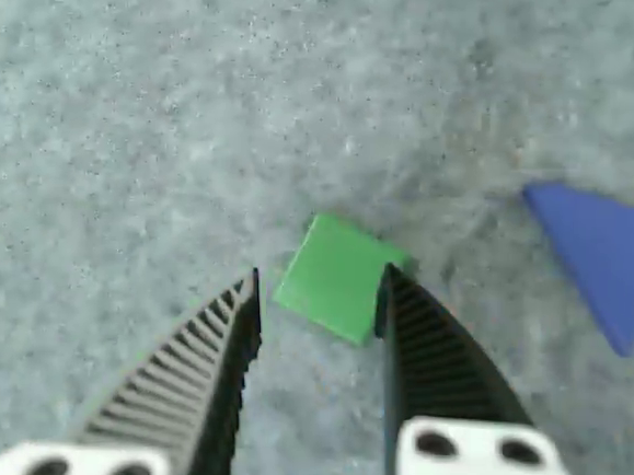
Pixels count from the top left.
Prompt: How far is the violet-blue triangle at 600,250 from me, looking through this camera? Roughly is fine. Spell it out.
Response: Fifteen centimetres.

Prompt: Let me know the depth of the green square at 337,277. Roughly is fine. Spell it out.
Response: Sixteen centimetres.

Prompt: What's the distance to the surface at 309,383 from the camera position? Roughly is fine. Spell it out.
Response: Sixteen centimetres.

